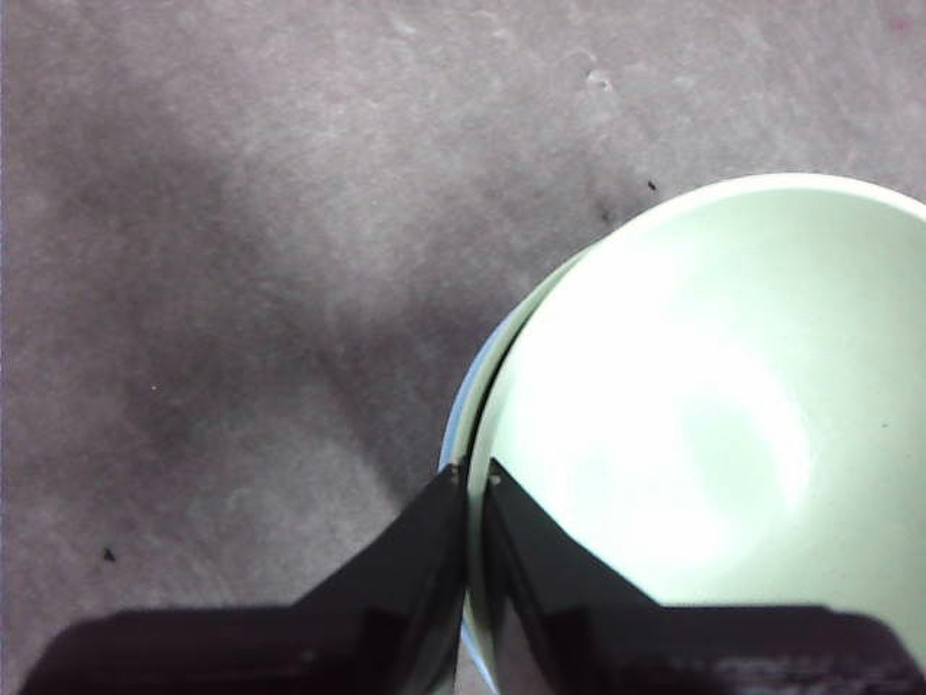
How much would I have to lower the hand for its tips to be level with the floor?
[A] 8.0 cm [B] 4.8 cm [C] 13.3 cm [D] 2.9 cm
A
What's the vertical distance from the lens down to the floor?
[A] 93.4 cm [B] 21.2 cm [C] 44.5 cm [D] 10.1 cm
B
